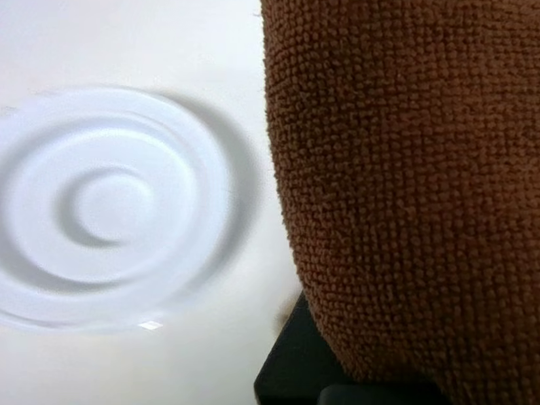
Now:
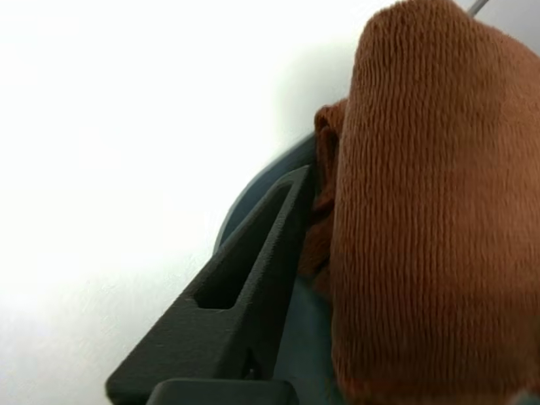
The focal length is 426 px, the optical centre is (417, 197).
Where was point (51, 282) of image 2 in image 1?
out of view
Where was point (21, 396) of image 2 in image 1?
out of view
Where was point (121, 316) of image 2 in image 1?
out of view
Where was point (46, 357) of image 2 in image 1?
out of view
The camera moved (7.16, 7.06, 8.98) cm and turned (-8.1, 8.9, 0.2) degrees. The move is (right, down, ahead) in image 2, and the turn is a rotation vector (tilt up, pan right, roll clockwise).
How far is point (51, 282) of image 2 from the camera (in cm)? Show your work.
In image 1: out of view, so can't triangulate
Estimated depth ≈ 13.0 cm
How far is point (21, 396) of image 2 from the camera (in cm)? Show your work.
In image 1: out of view, so can't triangulate
Estimated depth ≈ 12.2 cm
